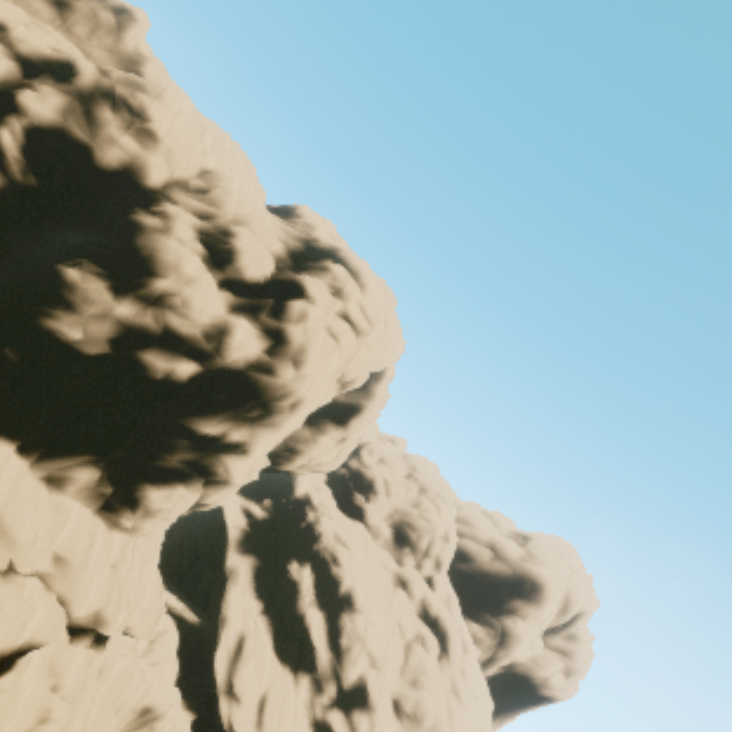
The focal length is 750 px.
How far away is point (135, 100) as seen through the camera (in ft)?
113

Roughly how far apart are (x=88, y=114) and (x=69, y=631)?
22124 mm

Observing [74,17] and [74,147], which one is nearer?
[74,147]

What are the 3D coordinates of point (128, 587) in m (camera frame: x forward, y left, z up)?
(27.93, 9.23, -8.59)

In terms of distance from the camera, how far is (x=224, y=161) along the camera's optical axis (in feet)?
132

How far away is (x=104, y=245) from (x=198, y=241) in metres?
4.10

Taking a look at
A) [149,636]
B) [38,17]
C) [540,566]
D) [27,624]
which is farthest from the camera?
[540,566]

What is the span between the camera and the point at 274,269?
33036 millimetres

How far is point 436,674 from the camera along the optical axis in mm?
50791

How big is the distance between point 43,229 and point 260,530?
27.7 metres

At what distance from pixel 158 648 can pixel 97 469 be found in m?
14.7

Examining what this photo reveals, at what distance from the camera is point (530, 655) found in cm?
7969

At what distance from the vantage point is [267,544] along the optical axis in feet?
166

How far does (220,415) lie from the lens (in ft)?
96.8

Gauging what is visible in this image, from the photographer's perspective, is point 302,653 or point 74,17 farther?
point 302,653

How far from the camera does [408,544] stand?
196 feet

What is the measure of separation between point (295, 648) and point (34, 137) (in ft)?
106

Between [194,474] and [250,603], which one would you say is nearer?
[194,474]

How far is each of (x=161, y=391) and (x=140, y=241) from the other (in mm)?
6170

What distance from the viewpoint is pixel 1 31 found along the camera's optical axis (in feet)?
106

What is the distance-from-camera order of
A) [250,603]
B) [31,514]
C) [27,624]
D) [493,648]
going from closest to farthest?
[27,624]
[31,514]
[250,603]
[493,648]

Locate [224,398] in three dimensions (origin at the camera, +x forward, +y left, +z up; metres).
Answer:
(29.21, 5.65, -1.35)

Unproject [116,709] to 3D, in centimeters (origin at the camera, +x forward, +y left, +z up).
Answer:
(2700, 943, -1298)
